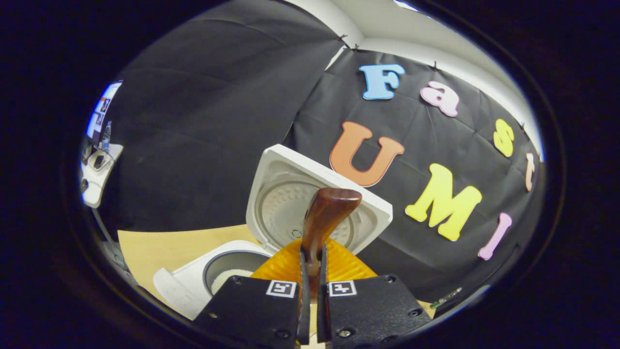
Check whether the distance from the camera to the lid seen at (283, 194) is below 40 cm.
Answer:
yep
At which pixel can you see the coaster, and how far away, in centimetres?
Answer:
coaster not found
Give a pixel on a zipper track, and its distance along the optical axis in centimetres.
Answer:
not visible
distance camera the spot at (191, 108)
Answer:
54.2 cm
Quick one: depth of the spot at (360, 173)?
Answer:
70.7 cm
